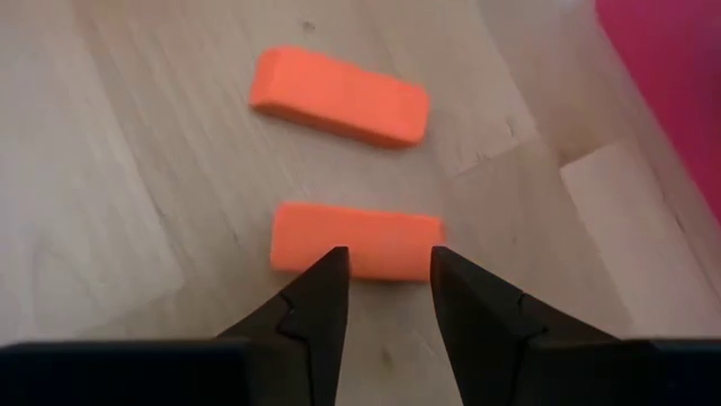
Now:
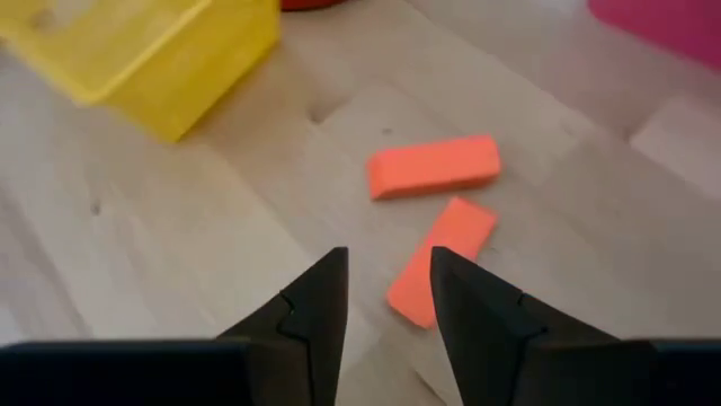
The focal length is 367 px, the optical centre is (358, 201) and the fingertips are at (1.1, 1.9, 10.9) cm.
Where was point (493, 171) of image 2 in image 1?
[412, 139]
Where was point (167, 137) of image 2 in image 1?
out of view
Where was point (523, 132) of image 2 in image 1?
[464, 106]
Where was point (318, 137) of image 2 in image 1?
out of view
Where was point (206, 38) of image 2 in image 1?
out of view
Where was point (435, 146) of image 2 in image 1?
[358, 72]
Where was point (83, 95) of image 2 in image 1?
out of view
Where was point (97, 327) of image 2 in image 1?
out of view
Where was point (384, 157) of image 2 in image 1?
[288, 57]
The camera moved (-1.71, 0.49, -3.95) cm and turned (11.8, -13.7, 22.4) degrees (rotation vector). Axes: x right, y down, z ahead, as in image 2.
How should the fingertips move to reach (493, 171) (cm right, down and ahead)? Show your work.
Same point in image 1: (412, 139)
Lens distortion: small
Without the rotation = (412, 139) rotated by (-11.8, 13.7, -22.4) degrees = (488, 178)
Parallax in y = 178 - 171 = 7 px, too small to triangulate
Depth ≈ 15.9 cm
Right of the camera = (x - centre x) × depth / focal length = (493 - 358) × 15.9 / 367 = 5.8 cm
Down from the camera = (y - centre y) × depth / focal length = (171 - 201) × 15.9 / 367 = -1.3 cm
From the fingertips = (right, down, depth) - fingertips = (5.8, -1.3, 15.9) - (1.1, 1.9, 10.9) = (4.7, -3.2, 5.0) cm
Would closing now pinch that exact spot? no
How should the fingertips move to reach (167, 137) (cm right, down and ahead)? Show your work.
Same point in image 1: out of view, so can't triangulate
Depth ≈ 18.3 cm
Right of the camera = (x - centre x) × depth / focal length = (167 - 358) × 18.3 / 367 = -9.5 cm
Down from the camera = (y - centre y) × depth / focal length = (137 - 201) × 18.3 / 367 = -3.2 cm
From the fingertips = (right, down, depth) - fingertips = (-9.5, -3.2, 18.3) - (1.1, 1.9, 10.9) = (-10.6, -5.1, 7.4) cm
Would closing now pinch that exact spot? no
